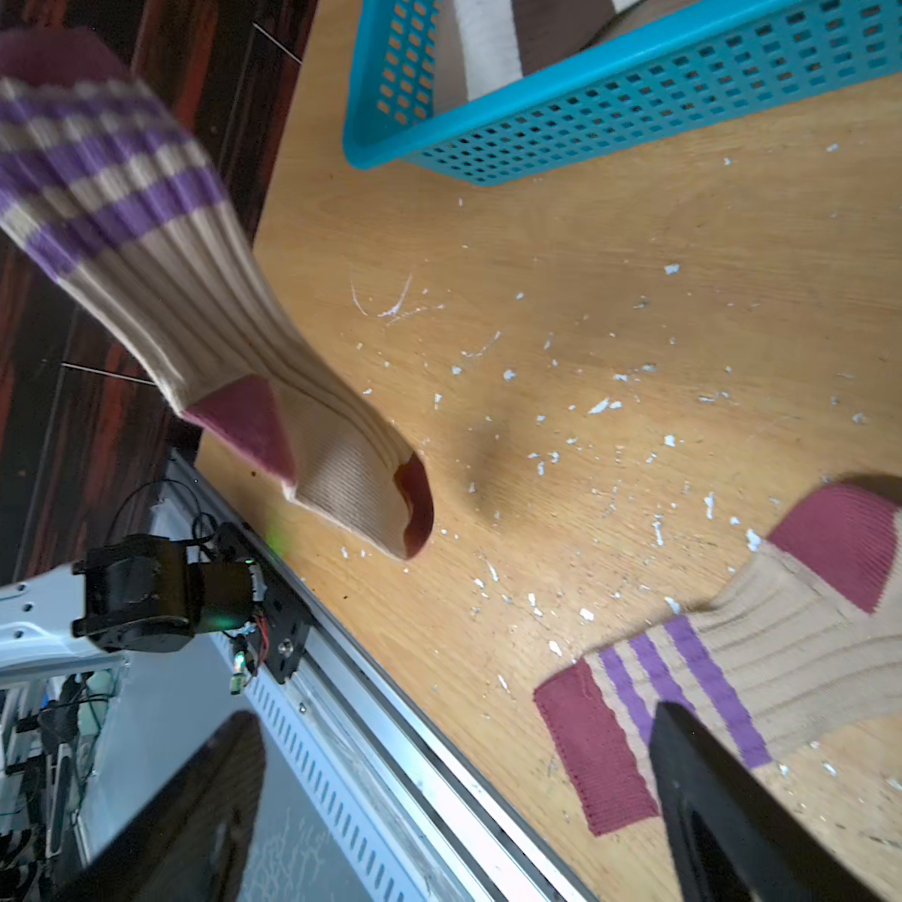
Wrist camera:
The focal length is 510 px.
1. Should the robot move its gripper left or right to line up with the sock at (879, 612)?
Right
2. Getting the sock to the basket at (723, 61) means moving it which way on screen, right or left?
Left
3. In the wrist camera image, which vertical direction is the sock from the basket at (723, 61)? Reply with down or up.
Down
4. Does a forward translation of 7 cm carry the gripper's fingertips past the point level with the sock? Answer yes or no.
No
